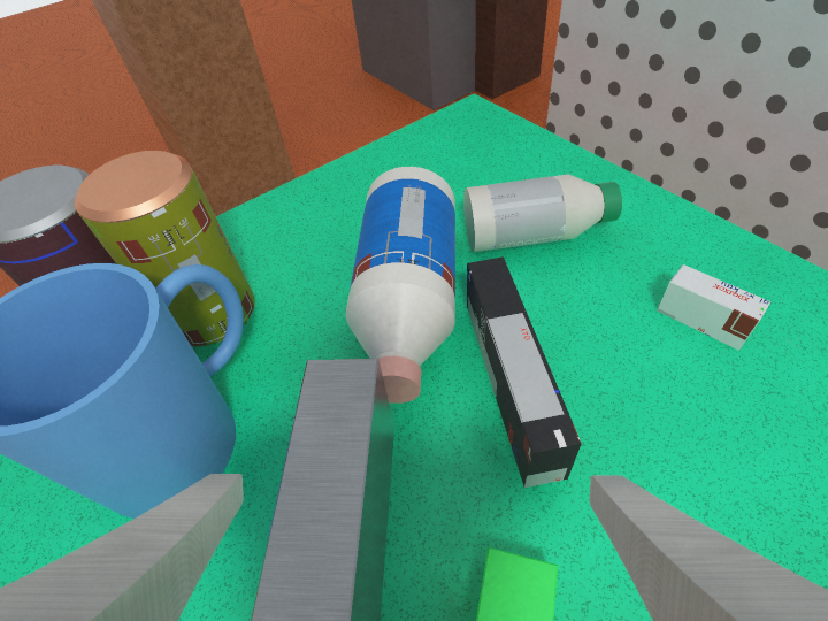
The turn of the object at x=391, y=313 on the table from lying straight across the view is 87 degrees.
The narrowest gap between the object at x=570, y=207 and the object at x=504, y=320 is 4.0 centimeters.
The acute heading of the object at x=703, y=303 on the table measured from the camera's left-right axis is 42 degrees.
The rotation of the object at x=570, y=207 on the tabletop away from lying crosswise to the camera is 6 degrees.
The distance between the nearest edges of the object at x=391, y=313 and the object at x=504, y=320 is 0.8 centimeters.
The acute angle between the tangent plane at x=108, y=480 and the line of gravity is 3 degrees.
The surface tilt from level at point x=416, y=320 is 45 degrees.
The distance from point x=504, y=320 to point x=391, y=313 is 6.6 centimeters.
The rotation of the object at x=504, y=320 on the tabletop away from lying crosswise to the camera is 80 degrees.
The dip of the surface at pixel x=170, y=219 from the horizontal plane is 90 degrees.
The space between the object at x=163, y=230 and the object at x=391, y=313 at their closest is 8.1 centimeters.
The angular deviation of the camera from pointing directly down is 40 degrees.
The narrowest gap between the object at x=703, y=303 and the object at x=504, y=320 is 10.1 centimeters.
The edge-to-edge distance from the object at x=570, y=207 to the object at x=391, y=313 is 0.9 centimeters.
